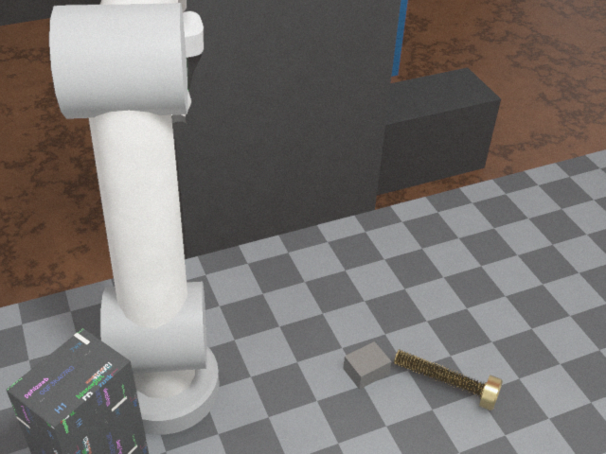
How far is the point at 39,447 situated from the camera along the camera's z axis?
0.727 meters

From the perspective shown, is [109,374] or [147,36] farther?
[109,374]

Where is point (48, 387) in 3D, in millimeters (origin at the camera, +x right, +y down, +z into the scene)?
(-227, 144, 688)

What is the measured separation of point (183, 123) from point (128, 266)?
42.7 cm

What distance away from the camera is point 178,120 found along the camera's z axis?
3.612 feet

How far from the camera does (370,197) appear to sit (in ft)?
6.391

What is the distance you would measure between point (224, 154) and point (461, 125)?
90.9 cm

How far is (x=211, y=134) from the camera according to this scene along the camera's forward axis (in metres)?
1.626

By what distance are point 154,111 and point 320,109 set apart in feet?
3.550

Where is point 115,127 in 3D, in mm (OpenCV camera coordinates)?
(-157, -83, 642)

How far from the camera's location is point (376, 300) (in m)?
0.998

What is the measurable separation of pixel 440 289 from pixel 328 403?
236 millimetres

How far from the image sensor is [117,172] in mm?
666

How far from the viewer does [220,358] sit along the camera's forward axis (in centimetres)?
92.2

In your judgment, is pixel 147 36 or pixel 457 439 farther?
pixel 457 439

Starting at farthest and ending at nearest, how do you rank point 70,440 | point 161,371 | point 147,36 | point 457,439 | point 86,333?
point 457,439
point 161,371
point 86,333
point 70,440
point 147,36

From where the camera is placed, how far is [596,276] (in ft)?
3.417

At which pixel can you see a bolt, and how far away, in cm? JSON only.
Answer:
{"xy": [452, 377], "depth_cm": 88.2}
